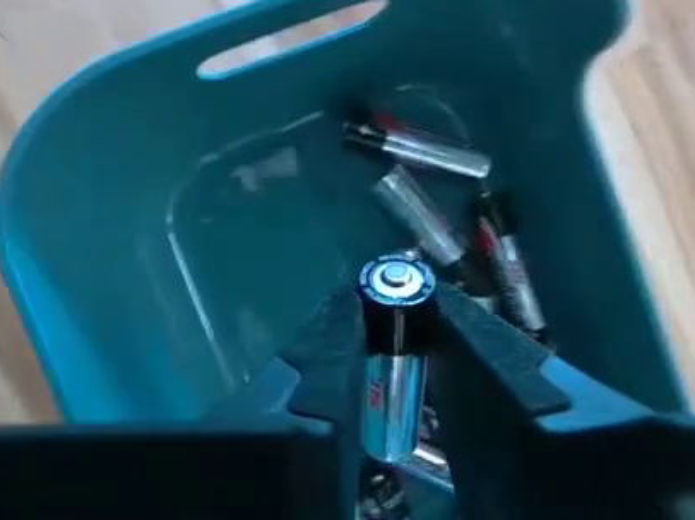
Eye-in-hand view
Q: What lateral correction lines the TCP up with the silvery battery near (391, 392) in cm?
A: Roughly 0.2 centimeters to the left.
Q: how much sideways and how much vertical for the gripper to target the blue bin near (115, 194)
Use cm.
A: Go 7.5 centimeters to the left and 0.6 centimeters up.
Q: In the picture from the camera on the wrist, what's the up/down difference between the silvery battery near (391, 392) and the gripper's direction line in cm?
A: 1.2 centimeters down.
